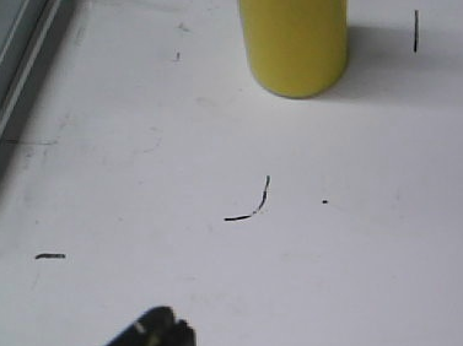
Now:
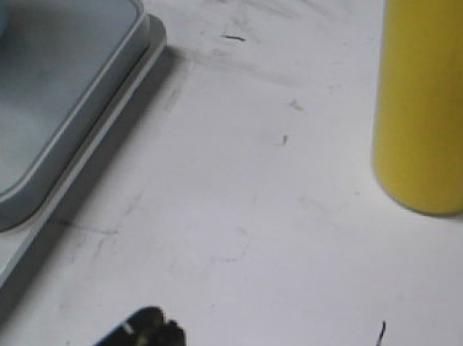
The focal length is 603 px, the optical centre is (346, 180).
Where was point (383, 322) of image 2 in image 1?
[267, 176]
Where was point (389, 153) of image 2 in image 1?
[256, 54]
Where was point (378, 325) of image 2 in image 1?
[264, 178]
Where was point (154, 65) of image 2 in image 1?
[58, 9]
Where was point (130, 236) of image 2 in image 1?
[67, 144]
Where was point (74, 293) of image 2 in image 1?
[33, 190]
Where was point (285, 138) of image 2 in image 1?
[178, 55]
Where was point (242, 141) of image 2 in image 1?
[144, 62]
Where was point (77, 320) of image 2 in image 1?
[40, 207]
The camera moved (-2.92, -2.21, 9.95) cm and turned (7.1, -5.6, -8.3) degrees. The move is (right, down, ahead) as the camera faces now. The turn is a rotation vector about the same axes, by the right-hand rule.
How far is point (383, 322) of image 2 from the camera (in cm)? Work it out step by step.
Match in image 1: (267, 176)
Lens distortion: small
Corrected for the turn = (267, 176) rotated by (-7.1, 5.6, 8.3) degrees = (322, 243)
Parallax in y = 243 - 322 = -79 px
Pixels from centre = 243 - 180 = 63 px
Depth = (focal length * move down - pixels from centre * move ahead) / parallax = (603 * (-2.21) - 63 * 9.95) / (-79) = (-1332.63 - 626.85) / (-79) = -1959.48 / (-79) = 24.8 cm
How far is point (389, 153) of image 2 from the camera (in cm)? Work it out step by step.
Match in image 1: (256, 54)
Lens distortion: small
Corrected for the turn = (256, 54) rotated by (-7.1, 5.6, 8.3) degrees = (330, 124)
Parallax in x = 330 - 389 = -59 px
Pixels from centre = 330 - 346 = -16 px
Depth = (focal length * move right - pixels from centre * move ahead) / parallax = (603 * (-2.92) - (-16) * 9.95) / (-59) = (-1760.76 - (-159.2)) / (-59) = -1601.56 / (-59) = 27.1 cm
